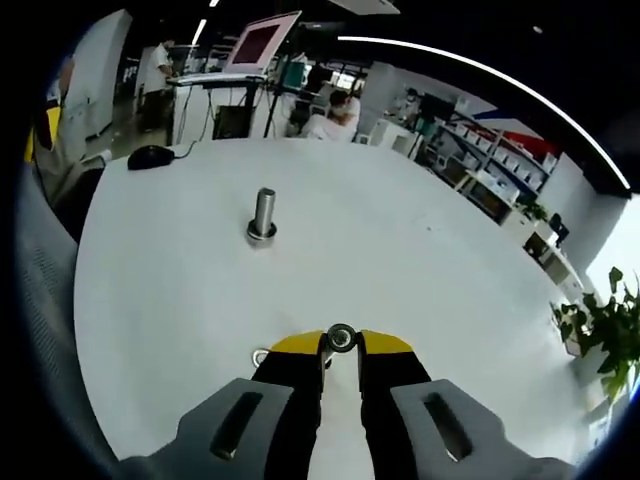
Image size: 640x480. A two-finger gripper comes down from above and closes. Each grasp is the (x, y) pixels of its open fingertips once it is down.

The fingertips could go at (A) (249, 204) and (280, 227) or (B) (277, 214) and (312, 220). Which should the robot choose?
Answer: A

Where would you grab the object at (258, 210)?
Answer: [[245, 213], [281, 218]]

